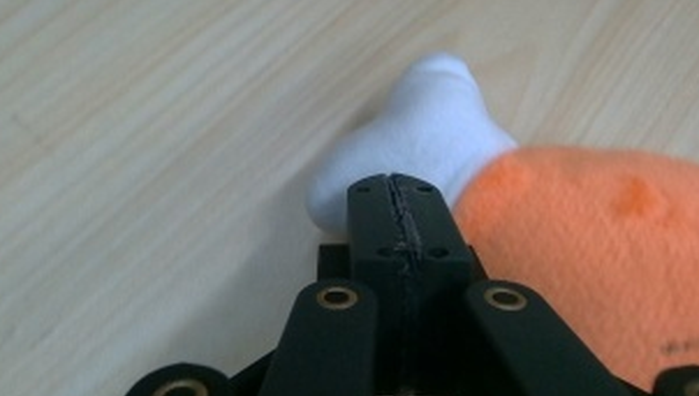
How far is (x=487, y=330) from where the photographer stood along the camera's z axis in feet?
0.218

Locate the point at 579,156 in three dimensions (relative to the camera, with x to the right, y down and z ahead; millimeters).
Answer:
(62, -11, 135)

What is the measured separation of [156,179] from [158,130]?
0.60 inches

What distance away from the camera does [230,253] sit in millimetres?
131

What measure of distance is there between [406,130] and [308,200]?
30mm

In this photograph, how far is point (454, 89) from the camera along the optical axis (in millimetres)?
121

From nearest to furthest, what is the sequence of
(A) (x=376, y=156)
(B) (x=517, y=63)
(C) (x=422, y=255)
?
1. (C) (x=422, y=255)
2. (A) (x=376, y=156)
3. (B) (x=517, y=63)

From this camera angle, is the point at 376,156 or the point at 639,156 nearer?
the point at 376,156

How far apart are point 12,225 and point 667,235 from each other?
0.168 metres

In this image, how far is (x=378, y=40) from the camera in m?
0.156

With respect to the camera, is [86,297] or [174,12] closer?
[86,297]

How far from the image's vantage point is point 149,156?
0.458ft

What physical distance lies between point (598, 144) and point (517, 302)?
3.59 inches

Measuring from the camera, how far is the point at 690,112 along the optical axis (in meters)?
0.151

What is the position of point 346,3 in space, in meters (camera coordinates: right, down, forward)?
(-0.001, -0.063, 0.161)

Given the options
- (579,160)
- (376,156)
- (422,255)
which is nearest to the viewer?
(422,255)

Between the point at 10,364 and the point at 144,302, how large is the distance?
1.33 inches

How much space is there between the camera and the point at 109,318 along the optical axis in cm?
12.4

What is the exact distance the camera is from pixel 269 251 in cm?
13.1

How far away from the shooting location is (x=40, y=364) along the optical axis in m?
0.120

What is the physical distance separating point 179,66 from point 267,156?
4.2cm

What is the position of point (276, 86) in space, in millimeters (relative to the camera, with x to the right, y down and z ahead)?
(-22, -33, 149)

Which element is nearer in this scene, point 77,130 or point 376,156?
point 376,156
